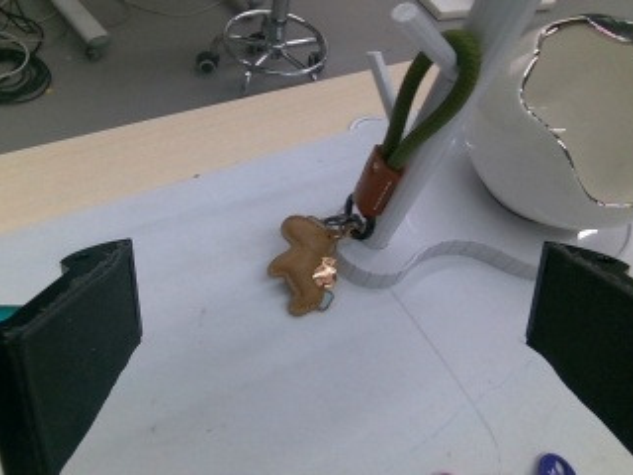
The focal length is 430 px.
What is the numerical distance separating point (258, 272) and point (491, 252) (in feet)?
0.502

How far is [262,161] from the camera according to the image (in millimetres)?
304

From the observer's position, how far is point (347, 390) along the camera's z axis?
228 mm

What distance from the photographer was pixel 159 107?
122.2 centimetres

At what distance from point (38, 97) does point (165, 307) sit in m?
1.226

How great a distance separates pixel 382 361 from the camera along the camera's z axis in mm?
241

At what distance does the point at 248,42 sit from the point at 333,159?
112.0 cm

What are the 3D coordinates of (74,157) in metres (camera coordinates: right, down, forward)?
(-0.172, -0.057, 0.294)

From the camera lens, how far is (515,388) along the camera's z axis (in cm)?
24.9

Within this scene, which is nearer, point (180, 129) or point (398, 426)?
point (398, 426)

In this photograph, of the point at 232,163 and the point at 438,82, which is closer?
the point at 438,82

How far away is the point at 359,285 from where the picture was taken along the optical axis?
0.867ft

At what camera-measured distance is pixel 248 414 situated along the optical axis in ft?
0.689

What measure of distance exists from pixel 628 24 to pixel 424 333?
219 millimetres

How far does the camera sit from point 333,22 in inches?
63.77

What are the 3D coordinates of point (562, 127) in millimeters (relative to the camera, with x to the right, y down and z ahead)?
(181, -81, 326)

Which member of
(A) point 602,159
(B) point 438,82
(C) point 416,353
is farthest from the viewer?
(A) point 602,159

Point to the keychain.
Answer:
(406, 127)
